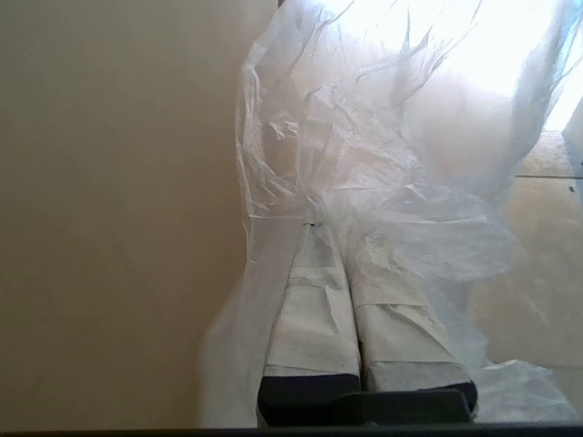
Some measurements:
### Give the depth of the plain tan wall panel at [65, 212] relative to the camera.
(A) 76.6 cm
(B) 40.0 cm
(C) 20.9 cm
(C) 20.9 cm

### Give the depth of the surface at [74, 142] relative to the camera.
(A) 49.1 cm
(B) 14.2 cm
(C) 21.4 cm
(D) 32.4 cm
(C) 21.4 cm

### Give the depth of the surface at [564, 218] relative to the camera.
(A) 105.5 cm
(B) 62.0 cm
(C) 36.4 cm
(A) 105.5 cm

